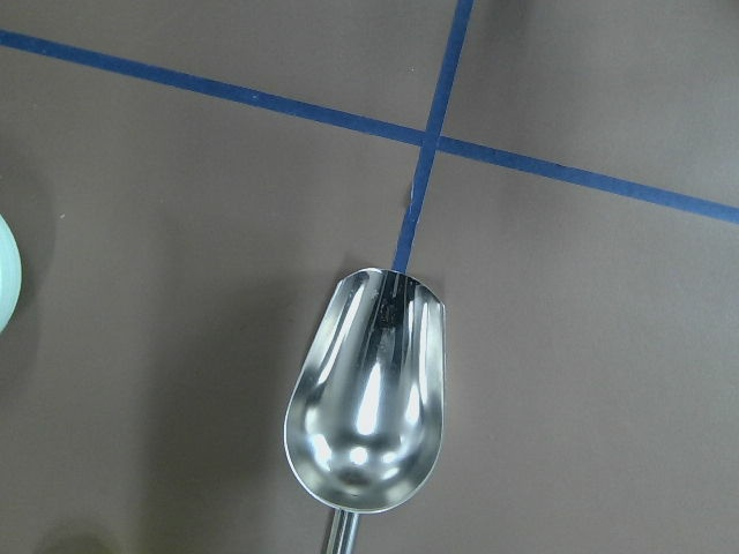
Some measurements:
point (x=631, y=209) observed depth: 35.5 centimeters
spatial distance point (x=508, y=178) to point (x=631, y=209): 8.4 centimeters
depth to point (x=327, y=277): 35.6 centimeters
point (x=143, y=369) distance from point (x=189, y=364): 3.1 centimeters
point (x=681, y=289) depth from viewpoint: 35.9 centimeters
sensor-to-point (x=143, y=369) distance: 35.9 centimeters
point (x=189, y=364) camera distance: 35.9 centimeters
